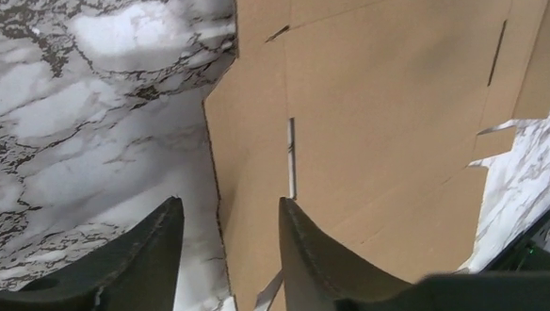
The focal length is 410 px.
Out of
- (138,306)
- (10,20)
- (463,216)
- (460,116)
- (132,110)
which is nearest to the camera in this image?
(138,306)

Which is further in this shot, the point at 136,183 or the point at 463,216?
the point at 463,216

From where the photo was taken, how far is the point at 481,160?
0.37m

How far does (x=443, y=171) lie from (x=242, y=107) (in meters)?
0.21

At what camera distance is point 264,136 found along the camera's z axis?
0.18 meters

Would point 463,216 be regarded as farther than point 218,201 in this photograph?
Yes

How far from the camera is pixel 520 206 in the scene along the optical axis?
510 millimetres

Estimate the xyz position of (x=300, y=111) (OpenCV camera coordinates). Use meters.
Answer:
(0.012, -0.021, 0.194)

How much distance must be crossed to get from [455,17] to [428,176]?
116 mm

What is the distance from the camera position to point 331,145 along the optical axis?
21.9 centimetres

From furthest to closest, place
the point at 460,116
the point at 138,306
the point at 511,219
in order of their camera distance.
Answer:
the point at 511,219 > the point at 460,116 > the point at 138,306

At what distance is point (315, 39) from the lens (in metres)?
0.18

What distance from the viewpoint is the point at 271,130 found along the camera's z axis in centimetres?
18.6

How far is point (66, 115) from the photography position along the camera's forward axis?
0.417 feet

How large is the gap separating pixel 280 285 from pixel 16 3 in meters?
0.19

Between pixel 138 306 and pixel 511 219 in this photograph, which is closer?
pixel 138 306

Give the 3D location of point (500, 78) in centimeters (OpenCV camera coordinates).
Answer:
(17.3, -5.9, 32.2)

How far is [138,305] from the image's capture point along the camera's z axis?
8.2 cm

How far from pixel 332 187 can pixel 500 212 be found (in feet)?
1.05

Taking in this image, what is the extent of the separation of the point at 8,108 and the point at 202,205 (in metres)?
0.09

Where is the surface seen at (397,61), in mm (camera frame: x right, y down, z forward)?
(68, -52, 230)

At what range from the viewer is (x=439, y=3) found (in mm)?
233

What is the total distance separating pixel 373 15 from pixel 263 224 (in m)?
0.12
